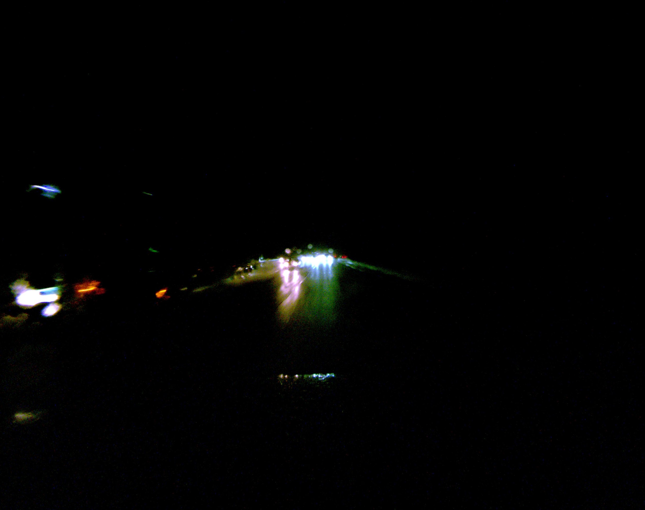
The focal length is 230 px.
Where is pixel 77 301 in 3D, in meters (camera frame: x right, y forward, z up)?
(-6.05, 5.56, -1.08)

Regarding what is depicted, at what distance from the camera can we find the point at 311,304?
7.62m

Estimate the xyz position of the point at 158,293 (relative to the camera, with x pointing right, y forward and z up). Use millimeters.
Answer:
(-5999, 8226, -1305)

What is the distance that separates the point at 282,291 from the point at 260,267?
11.3 meters

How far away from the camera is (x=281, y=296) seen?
965cm

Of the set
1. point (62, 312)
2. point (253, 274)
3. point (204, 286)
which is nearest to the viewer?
point (62, 312)

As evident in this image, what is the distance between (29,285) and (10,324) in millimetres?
960

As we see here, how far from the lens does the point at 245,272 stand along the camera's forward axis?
1749 cm

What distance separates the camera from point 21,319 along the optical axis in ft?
17.3

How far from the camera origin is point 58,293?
209 inches

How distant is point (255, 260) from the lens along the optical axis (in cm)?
1957

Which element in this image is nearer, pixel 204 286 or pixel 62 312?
pixel 62 312

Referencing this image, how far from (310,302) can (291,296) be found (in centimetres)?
168

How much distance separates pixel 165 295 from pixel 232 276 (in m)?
6.43

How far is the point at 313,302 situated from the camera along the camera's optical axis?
319 inches

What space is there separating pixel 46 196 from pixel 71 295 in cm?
244

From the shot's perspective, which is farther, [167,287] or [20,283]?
[167,287]

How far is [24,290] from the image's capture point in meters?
5.31

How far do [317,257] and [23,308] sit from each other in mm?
62439

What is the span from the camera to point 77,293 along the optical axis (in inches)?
220

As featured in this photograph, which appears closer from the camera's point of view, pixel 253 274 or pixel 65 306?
pixel 65 306

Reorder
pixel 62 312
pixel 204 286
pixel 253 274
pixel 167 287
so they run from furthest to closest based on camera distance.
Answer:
pixel 253 274 → pixel 204 286 → pixel 167 287 → pixel 62 312

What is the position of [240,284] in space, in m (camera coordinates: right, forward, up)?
(-5.27, 14.30, -1.71)
